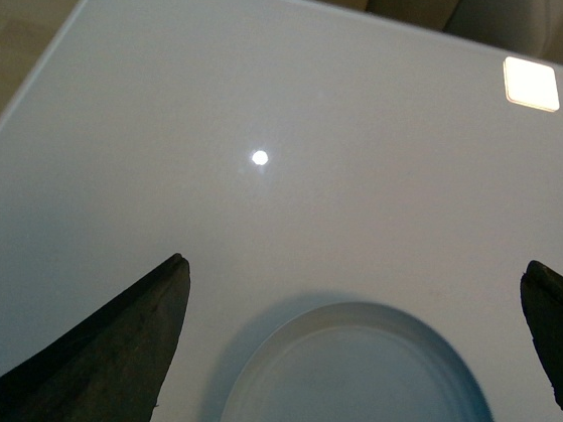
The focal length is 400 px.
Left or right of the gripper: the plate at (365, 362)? Should be right.
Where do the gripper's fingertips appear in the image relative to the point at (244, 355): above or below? In the image, the gripper's fingertips are above the point at (244, 355).
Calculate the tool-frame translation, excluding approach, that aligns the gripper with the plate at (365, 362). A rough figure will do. The gripper should go 1 in to the right and 8 in down.
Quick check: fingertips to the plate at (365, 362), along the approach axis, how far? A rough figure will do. I'd say 5 in.
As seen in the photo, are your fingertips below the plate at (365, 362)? No.
